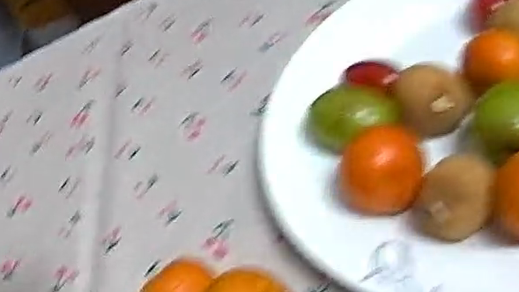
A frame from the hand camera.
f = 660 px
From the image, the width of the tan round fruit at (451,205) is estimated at 2.5 centimetres.
